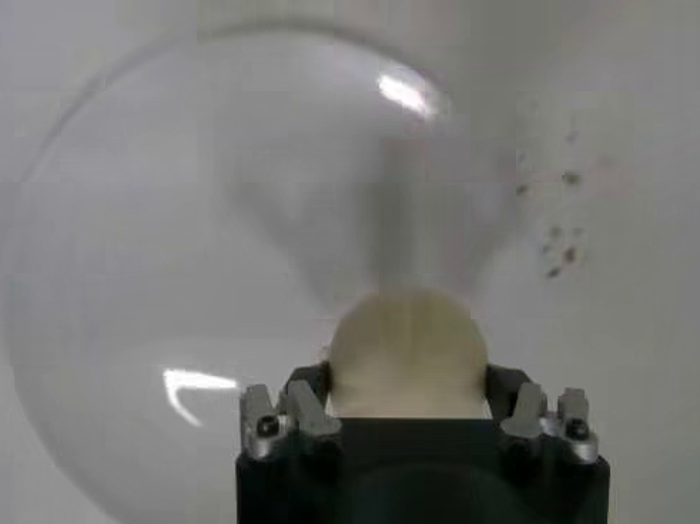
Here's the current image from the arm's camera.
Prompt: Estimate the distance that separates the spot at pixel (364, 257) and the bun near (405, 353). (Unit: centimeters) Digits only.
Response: 11.3

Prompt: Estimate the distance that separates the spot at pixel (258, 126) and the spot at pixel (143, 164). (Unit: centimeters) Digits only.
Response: 7.3

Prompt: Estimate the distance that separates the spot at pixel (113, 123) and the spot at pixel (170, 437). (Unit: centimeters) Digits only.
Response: 19.5

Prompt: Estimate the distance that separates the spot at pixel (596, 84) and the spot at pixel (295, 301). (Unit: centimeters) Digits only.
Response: 26.9

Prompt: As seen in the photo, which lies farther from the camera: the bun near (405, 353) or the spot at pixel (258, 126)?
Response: spot at pixel (258, 126)

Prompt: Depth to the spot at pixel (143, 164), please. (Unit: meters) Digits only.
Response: 0.293

